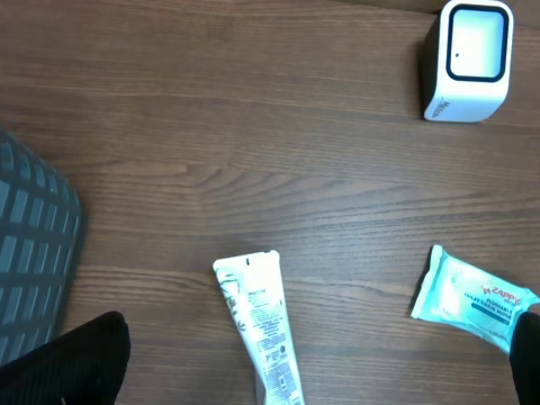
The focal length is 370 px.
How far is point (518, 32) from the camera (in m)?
0.525
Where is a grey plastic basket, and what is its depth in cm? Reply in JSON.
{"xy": [18, 218], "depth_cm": 26.7}
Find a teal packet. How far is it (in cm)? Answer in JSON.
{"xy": [468, 299], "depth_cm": 41.4}
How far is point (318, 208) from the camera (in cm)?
43.8
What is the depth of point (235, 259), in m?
0.387
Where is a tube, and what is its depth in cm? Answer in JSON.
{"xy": [246, 273], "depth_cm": 38.5}
